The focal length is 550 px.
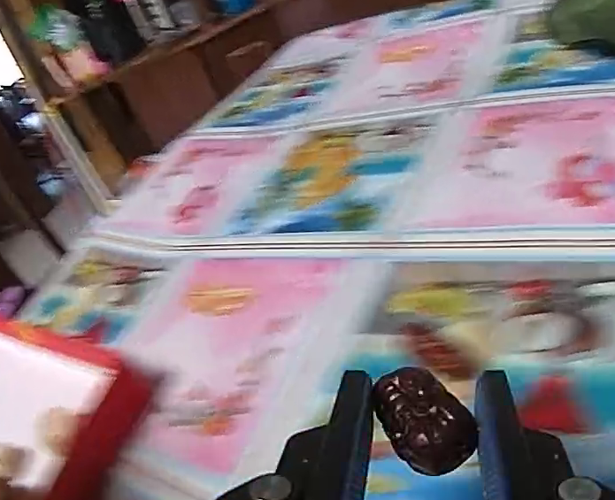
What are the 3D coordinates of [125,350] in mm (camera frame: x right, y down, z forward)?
(-108, 57, 304)

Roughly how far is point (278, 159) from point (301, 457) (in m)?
0.333

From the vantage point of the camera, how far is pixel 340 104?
43.7 centimetres

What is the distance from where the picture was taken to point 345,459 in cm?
8.3

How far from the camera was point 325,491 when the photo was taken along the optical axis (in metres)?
0.077

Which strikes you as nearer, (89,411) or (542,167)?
(89,411)

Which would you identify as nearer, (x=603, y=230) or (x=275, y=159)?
(x=603, y=230)

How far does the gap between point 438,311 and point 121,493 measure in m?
0.162

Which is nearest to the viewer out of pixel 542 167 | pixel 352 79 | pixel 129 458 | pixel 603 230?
pixel 603 230

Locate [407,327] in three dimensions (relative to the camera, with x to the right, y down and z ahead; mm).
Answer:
(40, 32, 216)

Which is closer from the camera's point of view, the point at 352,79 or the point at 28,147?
the point at 352,79

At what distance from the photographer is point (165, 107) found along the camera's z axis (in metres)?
1.619

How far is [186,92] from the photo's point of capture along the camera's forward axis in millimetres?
1522

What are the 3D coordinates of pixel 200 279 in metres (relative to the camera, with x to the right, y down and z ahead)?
(-0.065, 0.017, 0.324)

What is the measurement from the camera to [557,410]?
0.156m

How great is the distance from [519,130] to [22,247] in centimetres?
352.0

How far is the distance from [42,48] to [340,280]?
199.5 cm

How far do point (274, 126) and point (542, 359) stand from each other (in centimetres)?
33.9

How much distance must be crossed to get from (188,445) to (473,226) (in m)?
0.164

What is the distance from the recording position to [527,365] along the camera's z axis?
175mm

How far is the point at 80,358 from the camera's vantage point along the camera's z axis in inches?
11.04

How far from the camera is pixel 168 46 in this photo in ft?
4.819

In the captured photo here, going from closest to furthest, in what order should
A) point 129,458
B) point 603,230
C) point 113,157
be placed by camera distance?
point 603,230
point 129,458
point 113,157
